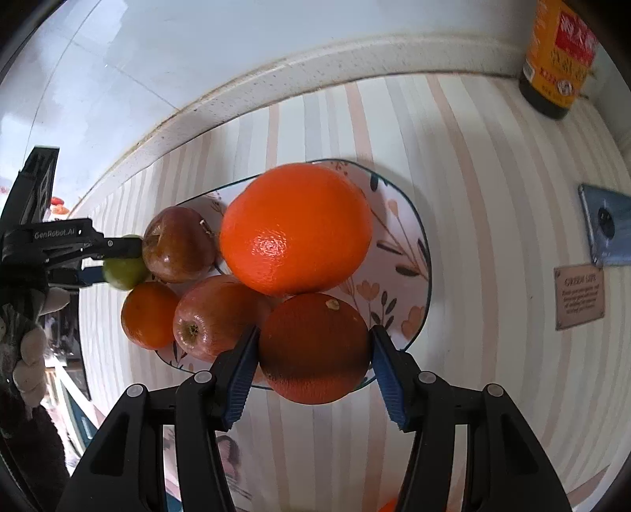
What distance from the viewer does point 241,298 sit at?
0.465 ft

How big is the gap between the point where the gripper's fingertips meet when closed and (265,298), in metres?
0.04

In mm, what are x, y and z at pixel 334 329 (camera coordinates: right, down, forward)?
(8, 26, 99)

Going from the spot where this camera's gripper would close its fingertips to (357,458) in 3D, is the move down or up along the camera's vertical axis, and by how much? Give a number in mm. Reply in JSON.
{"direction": "down", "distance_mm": 116}

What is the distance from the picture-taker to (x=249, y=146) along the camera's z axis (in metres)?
0.22

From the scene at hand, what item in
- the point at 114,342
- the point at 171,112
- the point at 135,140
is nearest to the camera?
the point at 171,112

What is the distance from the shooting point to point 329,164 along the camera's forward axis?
0.16 meters

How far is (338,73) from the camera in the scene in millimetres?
183

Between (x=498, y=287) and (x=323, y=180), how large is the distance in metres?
0.14

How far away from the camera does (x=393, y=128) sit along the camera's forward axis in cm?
17.2

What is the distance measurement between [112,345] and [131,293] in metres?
0.22

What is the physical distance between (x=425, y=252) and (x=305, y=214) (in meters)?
0.07

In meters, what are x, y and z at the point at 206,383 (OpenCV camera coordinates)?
(-0.035, 0.038, 0.068)

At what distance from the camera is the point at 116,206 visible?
0.32 meters

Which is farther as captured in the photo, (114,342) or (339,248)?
(114,342)

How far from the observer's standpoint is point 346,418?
0.516 ft

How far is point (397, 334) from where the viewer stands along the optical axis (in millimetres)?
134

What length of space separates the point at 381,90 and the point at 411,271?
0.17 meters

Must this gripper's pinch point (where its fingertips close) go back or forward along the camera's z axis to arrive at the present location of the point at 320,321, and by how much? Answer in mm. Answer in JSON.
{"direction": "back", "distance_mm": 28}

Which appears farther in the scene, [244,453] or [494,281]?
[244,453]

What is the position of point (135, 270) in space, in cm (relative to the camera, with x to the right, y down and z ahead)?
(-15.8, 0.2, 17.4)

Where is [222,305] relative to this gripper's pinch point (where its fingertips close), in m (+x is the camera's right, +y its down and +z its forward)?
(-0.054, -0.015, 0.004)

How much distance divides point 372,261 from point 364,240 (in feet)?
0.14

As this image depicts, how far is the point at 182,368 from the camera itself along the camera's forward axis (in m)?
0.18

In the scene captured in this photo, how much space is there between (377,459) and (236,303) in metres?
0.16

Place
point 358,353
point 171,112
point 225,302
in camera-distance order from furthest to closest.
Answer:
point 171,112, point 225,302, point 358,353

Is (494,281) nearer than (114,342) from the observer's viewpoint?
Yes
